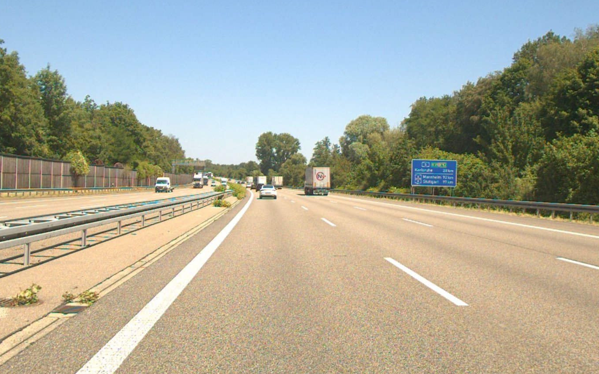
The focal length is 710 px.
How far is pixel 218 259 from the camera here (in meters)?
14.4

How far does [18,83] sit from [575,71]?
193 ft

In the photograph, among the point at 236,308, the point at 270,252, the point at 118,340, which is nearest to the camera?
the point at 118,340

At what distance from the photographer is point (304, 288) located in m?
10.5

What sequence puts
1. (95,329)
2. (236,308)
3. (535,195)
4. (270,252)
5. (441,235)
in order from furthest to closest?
(535,195), (441,235), (270,252), (236,308), (95,329)

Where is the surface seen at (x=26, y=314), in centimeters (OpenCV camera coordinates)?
(-319, 142, 821)

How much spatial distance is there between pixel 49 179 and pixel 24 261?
230 feet

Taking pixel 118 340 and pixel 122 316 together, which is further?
pixel 122 316

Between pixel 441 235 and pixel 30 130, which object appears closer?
pixel 441 235

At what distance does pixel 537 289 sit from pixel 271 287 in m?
3.92

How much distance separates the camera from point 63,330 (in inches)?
289

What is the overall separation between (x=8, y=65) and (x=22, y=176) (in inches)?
415

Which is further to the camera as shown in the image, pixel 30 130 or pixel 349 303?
pixel 30 130

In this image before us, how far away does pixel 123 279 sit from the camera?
1163 cm

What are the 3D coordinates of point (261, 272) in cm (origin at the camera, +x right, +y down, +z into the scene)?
(-68, 143, 1241)

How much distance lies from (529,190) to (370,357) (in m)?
41.3

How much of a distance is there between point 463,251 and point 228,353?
1098 centimetres

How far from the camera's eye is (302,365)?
601cm

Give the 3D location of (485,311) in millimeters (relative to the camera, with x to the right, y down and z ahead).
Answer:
(2263, 1445, 8676)

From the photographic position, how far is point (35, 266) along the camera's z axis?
12618 millimetres

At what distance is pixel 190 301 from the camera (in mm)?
9231

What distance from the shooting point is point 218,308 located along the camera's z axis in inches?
344

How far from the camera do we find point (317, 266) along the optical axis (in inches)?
528
